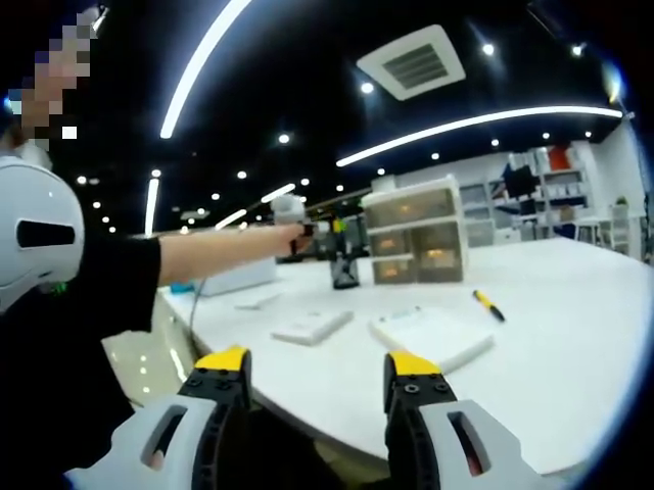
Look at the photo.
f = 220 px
Q: distance between the flat white notepad at [431, 338] and the drawer box at [417, 243], in millimetres? No need to be exact. Just the number.
Answer: 287
the surface at [224, 79] further than 800 mm from cam
Answer: Yes
What is the range offset of the drawer box at [417, 243] behind the flat white notepad at [431, 338], in millimetres? No need to be exact. Just the number.
Answer: 248
From the camera, how far is the surface at [434, 142], in millimetres? No need to be exact. Just the number.
Answer: 3745
how far the surface at [434, 142] from the surface at [229, 376]
(in millimetres) No need to be exact. Just the number.
Answer: 5052
3300 mm: is the surface at [420, 152] farther than that from the camera?
Answer: Yes
